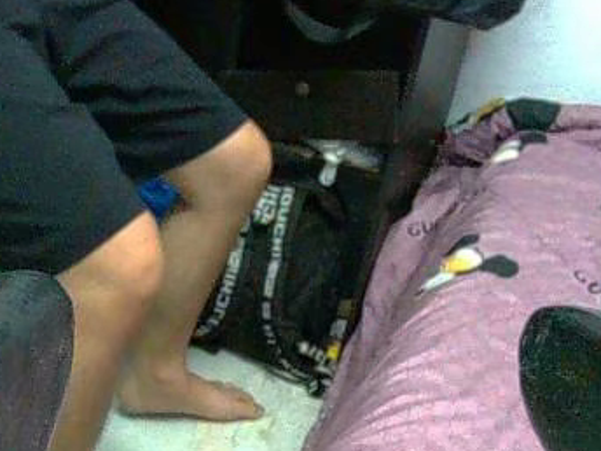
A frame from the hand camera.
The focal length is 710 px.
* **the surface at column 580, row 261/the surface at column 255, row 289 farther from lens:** The surface at column 255, row 289.
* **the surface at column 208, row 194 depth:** 90.3 centimeters.
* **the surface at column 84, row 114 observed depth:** 71.0 centimeters.
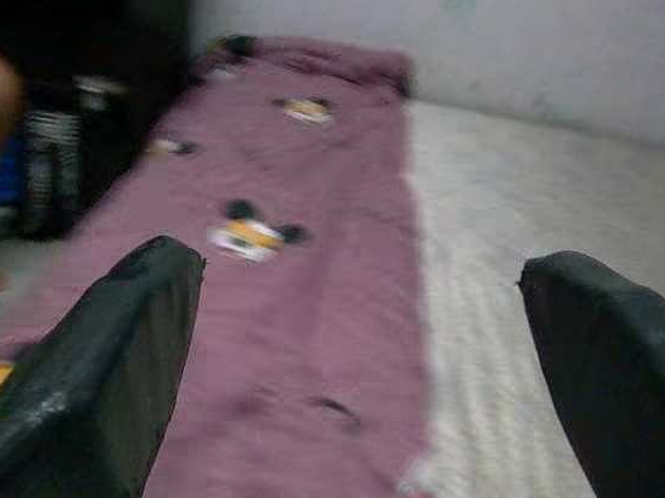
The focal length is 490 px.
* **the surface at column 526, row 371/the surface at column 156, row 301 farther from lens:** The surface at column 526, row 371.
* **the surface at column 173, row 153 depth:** 87.5 centimeters.
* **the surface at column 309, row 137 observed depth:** 99.2 centimeters.
